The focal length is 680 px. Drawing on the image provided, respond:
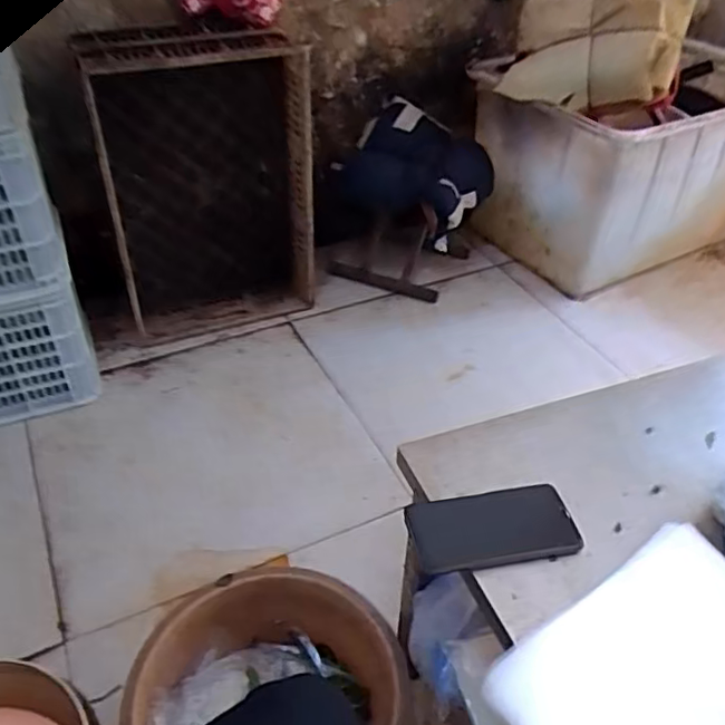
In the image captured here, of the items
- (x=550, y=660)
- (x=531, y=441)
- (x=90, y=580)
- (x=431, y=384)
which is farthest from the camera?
(x=431, y=384)

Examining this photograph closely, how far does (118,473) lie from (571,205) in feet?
3.66

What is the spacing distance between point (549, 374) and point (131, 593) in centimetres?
89.4

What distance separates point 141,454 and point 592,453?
2.829 ft

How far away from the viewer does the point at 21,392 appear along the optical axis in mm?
1253

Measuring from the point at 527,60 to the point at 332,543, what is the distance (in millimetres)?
1145

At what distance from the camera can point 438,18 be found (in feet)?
5.18

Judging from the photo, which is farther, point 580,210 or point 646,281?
point 646,281

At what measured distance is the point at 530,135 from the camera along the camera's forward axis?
5.256ft

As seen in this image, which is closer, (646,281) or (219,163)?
(219,163)

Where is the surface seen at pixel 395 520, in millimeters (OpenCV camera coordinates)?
(55, 263, 1140)

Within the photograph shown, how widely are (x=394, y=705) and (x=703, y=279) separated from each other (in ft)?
4.74

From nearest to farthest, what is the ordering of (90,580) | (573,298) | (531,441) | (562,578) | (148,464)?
(562,578), (531,441), (90,580), (148,464), (573,298)

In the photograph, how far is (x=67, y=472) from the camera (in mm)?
1245

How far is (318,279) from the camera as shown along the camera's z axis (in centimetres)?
162.6

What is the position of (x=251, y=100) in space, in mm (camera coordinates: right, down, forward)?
(-201, -473, 1236)

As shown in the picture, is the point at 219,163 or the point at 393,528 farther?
the point at 219,163

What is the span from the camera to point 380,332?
1.51m

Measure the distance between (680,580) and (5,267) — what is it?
104.7cm

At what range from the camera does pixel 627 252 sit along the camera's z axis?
1.65 metres

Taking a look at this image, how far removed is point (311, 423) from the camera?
4.319ft

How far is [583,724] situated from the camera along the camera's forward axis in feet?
1.64

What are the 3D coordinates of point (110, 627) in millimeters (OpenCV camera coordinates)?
(-371, 391, 1009)
